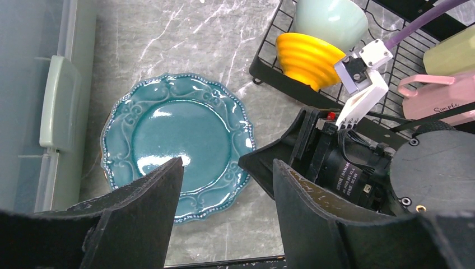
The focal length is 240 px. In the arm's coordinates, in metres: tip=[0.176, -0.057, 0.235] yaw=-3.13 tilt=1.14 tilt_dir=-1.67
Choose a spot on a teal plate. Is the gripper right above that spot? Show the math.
Teal plate: at (178, 117)
Where the gripper would land: (198, 181)
Gap right in the image ≈ -0.033 m
Gap up in the image ≈ 0.088 m
Image right, in the arm's axes = (cos(yaw), sin(yaw)) = (cos(-3.13), sin(-3.13)) = (-1.000, -0.012)
Image up, in the arm's axes = (-sin(yaw), cos(yaw)) = (0.012, -1.000)
Move = gap right × image right + gap up × image up = -0.033 × (-1.000, -0.012) + 0.088 × (0.012, -1.000) = (0.034, -0.088) m
Goal = tip + move = (0.176, -0.057) + (0.034, -0.088) = (0.210, -0.145) m
Distance to move = √(0.034² + (-0.088)²) = 0.094 m
Lined up (within 0.02 m)? 0.094 ≥ 0.02, so no
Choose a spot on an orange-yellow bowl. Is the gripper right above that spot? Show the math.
Orange-yellow bowl: at (307, 55)
Where the gripper would land: (198, 181)
Gap right in the image ≈ 0.131 m
Gap up in the image ≈ 0.166 m
Image right, in the arm's axes = (cos(yaw), sin(yaw)) = (cos(-3.13), sin(-3.13)) = (-1.000, -0.012)
Image up, in the arm's axes = (-sin(yaw), cos(yaw)) = (0.012, -1.000)
Move = gap right × image right + gap up × image up = 0.131 × (-1.000, -0.012) + 0.166 × (0.012, -1.000) = (-0.129, -0.168) m
Goal = tip + move = (0.176, -0.057) + (-0.129, -0.168) = (0.047, -0.225) m
Distance to move = √((-0.129)² + (-0.168)²) = 0.212 m
Lined up (within 0.02 m)? 0.212 ≥ 0.02, so no
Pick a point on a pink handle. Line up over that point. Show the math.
Pink handle: at (424, 78)
Where the gripper would land: (198, 181)
Gap right in the image ≈ 0.356 m
Gap up in the image ≈ 0.172 m
Image right, in the arm's axes = (cos(yaw), sin(yaw)) = (cos(-3.13), sin(-3.13)) = (-1.000, -0.012)
Image up, in the arm's axes = (-sin(yaw), cos(yaw)) = (0.012, -1.000)
Move = gap right × image right + gap up × image up = 0.356 × (-1.000, -0.012) + 0.172 × (0.012, -1.000) = (-0.354, -0.176) m
Goal = tip + move = (0.176, -0.057) + (-0.354, -0.176) = (-0.178, -0.233) m
Distance to move = √((-0.354)² + (-0.176)²) = 0.395 m
Lined up already (within 0.02 m)? 0.395 ≥ 0.02, so no
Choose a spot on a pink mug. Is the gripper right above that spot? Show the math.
Pink mug: at (447, 92)
Where the gripper would land: (198, 181)
Gap right in the image ≈ 0.373 m
Gap up in the image ≈ 0.141 m
Image right, in the arm's axes = (cos(yaw), sin(yaw)) = (cos(-3.13), sin(-3.13)) = (-1.000, -0.012)
Image up, in the arm's axes = (-sin(yaw), cos(yaw)) = (0.012, -1.000)
Move = gap right × image right + gap up × image up = 0.373 × (-1.000, -0.012) + 0.141 × (0.012, -1.000) = (-0.371, -0.145) m
Goal = tip + move = (0.176, -0.057) + (-0.371, -0.145) = (-0.195, -0.202) m
Distance to move = √((-0.371)² + (-0.145)²) = 0.398 m
Lined up (within 0.02 m)? 0.398 ≥ 0.02, so no
